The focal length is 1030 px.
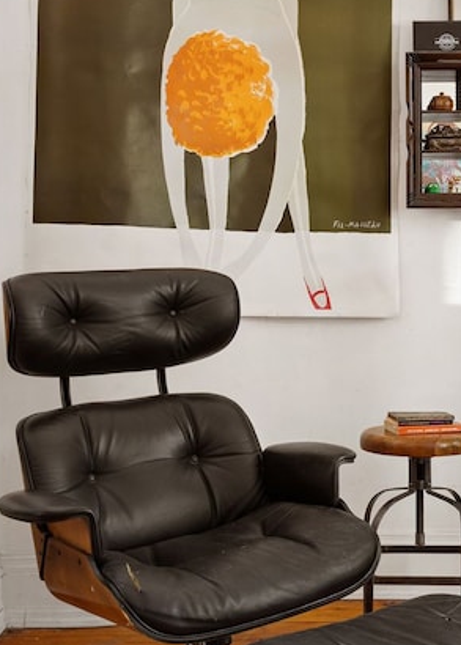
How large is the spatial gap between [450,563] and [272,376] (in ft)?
2.86

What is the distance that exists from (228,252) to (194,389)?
0.47 metres

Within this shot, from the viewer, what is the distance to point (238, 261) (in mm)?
3393

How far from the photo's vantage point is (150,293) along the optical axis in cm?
275

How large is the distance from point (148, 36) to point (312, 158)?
26.0 inches

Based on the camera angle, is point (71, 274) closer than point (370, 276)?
Yes

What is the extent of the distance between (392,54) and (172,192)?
87 cm

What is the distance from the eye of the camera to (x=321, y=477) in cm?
267

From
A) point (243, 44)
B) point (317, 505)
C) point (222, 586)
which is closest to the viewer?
point (222, 586)

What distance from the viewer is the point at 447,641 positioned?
1899 mm

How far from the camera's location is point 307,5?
336 centimetres

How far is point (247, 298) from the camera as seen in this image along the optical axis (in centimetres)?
340

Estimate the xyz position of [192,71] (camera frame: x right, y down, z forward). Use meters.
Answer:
(-0.12, -0.82, 3.35)

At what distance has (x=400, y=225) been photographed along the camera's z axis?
3.40 meters

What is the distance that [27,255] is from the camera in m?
3.38

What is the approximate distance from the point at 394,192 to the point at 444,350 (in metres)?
0.56

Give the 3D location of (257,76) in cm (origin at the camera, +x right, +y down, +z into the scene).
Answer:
(9, -81, 336)

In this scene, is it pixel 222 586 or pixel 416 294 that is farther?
pixel 416 294

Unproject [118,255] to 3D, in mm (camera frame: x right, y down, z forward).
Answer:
(-359, -219, 3381)

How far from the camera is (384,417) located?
3.44 meters

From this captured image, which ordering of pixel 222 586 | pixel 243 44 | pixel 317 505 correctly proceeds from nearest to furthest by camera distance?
1. pixel 222 586
2. pixel 317 505
3. pixel 243 44

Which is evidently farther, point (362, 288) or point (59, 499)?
point (362, 288)

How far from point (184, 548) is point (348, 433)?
106 cm
